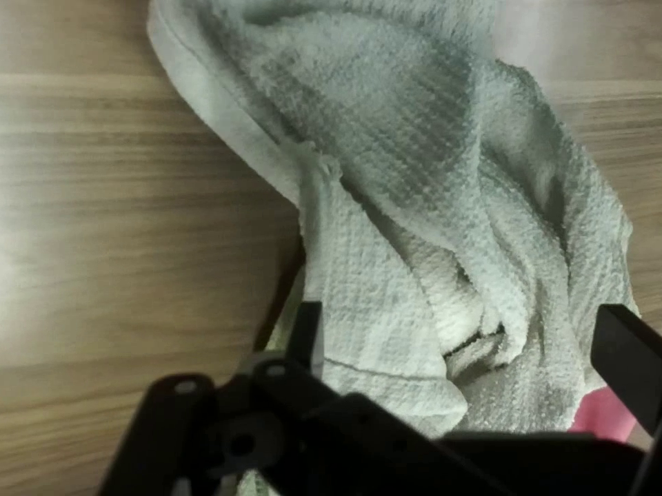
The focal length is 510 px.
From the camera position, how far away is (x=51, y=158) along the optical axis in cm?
18.6

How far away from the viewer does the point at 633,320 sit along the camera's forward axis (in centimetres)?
13.6

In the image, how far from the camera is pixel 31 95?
0.175 meters

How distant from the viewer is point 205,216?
0.217 meters

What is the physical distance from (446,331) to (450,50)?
0.371 feet

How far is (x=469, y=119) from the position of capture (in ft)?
0.596

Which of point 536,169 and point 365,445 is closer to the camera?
point 365,445

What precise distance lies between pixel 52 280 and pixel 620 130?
0.983 feet

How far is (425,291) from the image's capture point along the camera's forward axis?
0.664 ft

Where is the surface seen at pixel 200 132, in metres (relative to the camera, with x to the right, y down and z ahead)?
(-0.050, -0.045, 0.200)

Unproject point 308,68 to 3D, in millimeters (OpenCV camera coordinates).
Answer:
(-8, -63, 177)

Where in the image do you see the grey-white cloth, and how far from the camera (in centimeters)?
(396, 138), 19.5 centimeters

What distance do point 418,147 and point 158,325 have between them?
139mm

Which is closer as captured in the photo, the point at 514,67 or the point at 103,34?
the point at 103,34

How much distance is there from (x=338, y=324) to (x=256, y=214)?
6.6 centimetres

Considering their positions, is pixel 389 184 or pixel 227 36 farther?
pixel 389 184

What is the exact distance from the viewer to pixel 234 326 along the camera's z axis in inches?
9.75

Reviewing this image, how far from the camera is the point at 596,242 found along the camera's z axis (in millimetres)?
193
